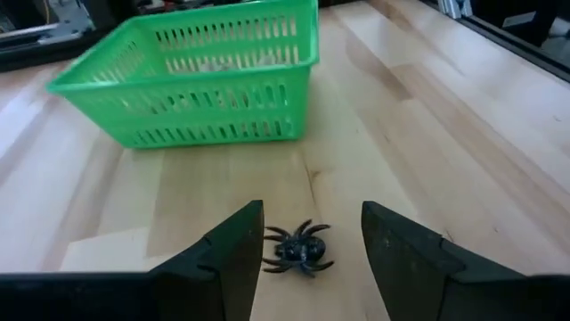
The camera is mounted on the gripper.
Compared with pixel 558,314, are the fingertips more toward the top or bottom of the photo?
top
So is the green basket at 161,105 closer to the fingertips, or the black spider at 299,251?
the black spider
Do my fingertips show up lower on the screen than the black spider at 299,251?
no
